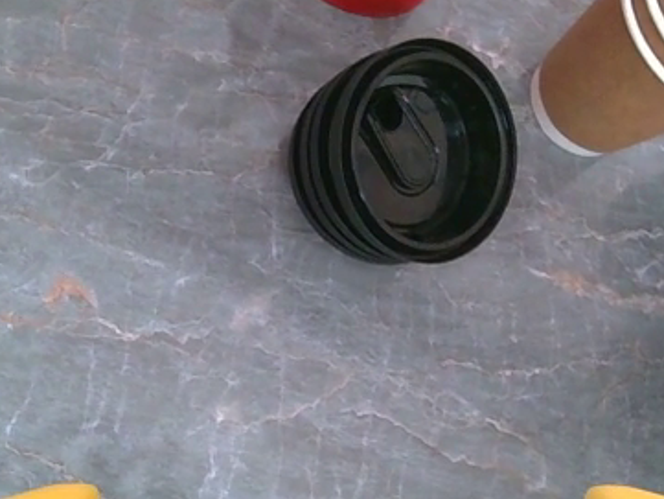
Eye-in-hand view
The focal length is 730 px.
Q1. In the actual world, the spot at pixel column 453, row 402 is how far from the spot at pixel column 401, row 347?
A1. The distance from the spot at pixel column 453, row 402 to the spot at pixel column 401, row 347 is 0.035 m.

Q2. Distance of the spot at pixel column 124, row 330 from the lens?
A2. The depth of the spot at pixel column 124, row 330 is 0.296 m.

Q3. How far does the camera sit from the spot at pixel column 620, row 69?
A3. Measured from the camera, the spot at pixel column 620, row 69 is 0.314 m away.

Q4. how far between the spot at pixel column 298, row 361 and the spot at pixel column 124, row 330
A4. distance from the spot at pixel column 298, row 361 to the spot at pixel column 124, row 330 is roughly 0.075 m

Q5. What's the camera depth reading for the spot at pixel column 401, row 347?
A5. The depth of the spot at pixel column 401, row 347 is 0.332 m.

